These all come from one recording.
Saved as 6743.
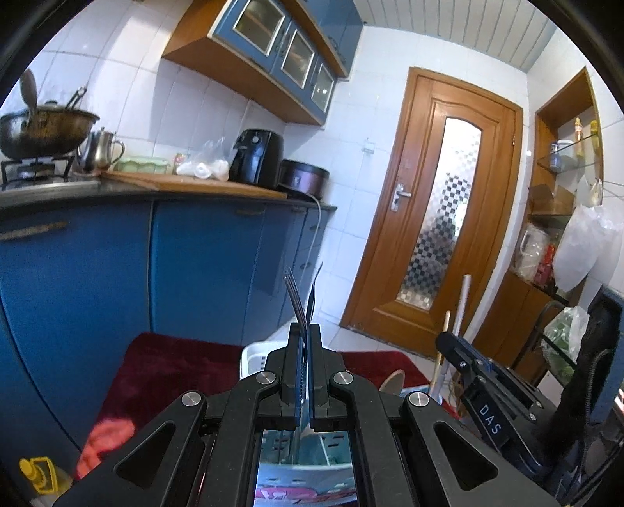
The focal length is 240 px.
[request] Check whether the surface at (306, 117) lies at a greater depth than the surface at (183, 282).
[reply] yes
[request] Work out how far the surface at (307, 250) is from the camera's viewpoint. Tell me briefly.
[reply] 139.5 cm.
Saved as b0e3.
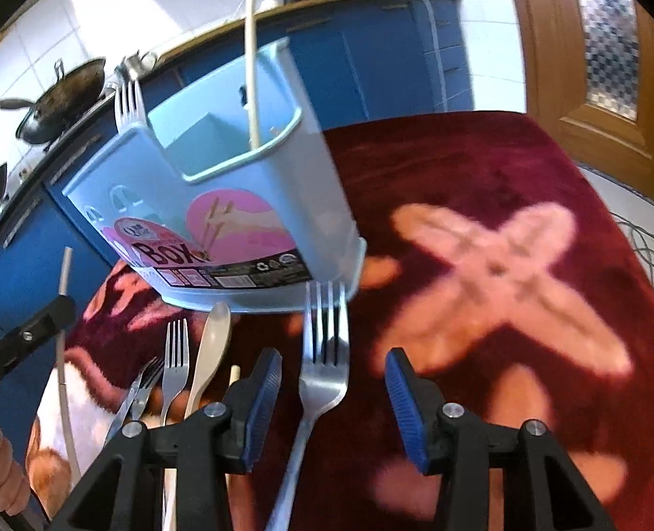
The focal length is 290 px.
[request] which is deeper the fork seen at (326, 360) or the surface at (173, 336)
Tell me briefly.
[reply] Probably the surface at (173, 336).
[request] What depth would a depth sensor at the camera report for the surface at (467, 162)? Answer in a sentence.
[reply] The depth is 22.7 cm.
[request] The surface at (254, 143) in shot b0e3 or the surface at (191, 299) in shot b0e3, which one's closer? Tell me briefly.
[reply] Going with the surface at (254, 143) in shot b0e3.
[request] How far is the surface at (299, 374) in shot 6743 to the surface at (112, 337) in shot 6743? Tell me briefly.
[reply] About 55.9 cm apart.
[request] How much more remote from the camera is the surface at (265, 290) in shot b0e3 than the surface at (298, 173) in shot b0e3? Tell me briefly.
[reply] by 4.8 cm
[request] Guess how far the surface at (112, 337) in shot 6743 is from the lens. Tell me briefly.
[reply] Somewhere near 40.1 cm.
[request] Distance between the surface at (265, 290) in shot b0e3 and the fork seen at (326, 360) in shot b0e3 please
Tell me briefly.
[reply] Straight line: 5.6 cm.
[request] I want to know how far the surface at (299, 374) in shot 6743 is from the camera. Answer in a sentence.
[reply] I'd say 8.5 cm.
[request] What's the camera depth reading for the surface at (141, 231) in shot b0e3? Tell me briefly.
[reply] Estimated at 14.3 cm.
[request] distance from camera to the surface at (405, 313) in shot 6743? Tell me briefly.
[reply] Maybe 149.5 cm.
